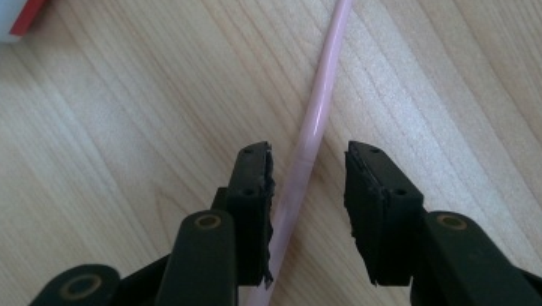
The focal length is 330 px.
- the spot at (481, 167) depth estimate: 12.1 cm
- sensor-to-spot at (108, 230) distance: 13.6 cm
- range to the spot at (35, 69): 12.9 cm
- closest between the spot at (86, 51) and the spot at (209, 284): the spot at (209, 284)
